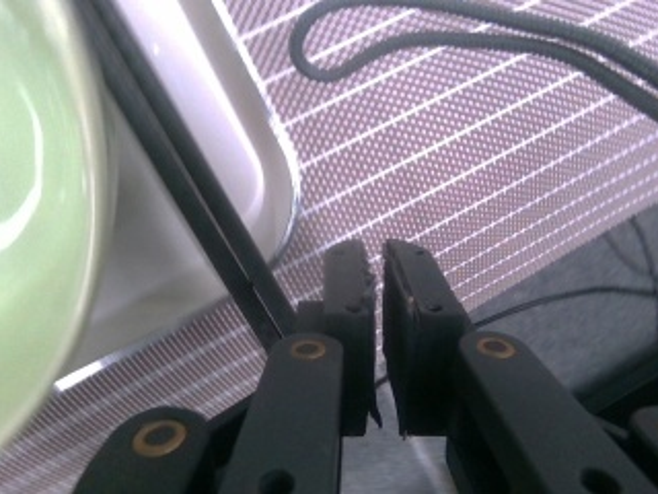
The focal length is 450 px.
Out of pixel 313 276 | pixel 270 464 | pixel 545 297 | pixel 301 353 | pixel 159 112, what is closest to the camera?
pixel 270 464

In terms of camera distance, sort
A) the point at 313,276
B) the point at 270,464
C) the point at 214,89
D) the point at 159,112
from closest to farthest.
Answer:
the point at 270,464 < the point at 159,112 < the point at 214,89 < the point at 313,276

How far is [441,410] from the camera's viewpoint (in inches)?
3.14

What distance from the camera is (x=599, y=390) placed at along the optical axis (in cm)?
102.2

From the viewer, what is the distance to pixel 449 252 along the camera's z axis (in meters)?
0.16

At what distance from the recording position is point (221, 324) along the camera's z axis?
143 millimetres

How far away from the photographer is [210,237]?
0.359 feet

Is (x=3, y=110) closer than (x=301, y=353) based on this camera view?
No

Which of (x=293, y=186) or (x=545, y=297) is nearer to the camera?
(x=293, y=186)

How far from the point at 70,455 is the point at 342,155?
0.442 ft

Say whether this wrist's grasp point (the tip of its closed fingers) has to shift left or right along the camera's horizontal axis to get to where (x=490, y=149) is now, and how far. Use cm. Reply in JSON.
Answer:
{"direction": "right", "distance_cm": 4.2}

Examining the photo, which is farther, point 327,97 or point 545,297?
point 545,297

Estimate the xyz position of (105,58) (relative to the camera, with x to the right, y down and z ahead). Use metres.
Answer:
(-0.047, -0.040, 0.094)

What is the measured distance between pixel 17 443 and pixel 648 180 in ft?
0.83

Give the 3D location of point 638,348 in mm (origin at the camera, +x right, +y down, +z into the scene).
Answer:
(731, 240, 1040)

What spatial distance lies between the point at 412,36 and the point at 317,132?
39mm

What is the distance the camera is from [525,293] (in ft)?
3.10

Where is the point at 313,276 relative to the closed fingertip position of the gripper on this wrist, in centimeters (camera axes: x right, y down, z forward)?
(-1.5, 0.3, 3.3)

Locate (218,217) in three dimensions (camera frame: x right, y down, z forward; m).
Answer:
(-0.027, -0.007, 0.110)

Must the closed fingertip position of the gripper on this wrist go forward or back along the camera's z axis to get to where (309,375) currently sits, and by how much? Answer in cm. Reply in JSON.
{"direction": "back", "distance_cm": 4.7}

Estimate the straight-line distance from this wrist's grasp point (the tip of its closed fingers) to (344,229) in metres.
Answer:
0.03

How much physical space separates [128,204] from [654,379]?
115.0 cm

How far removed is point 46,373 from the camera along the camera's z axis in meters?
0.07

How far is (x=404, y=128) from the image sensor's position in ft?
0.45

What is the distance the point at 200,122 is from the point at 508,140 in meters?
0.10

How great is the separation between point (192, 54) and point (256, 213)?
0.149 feet

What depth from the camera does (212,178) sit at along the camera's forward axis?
10.9 cm
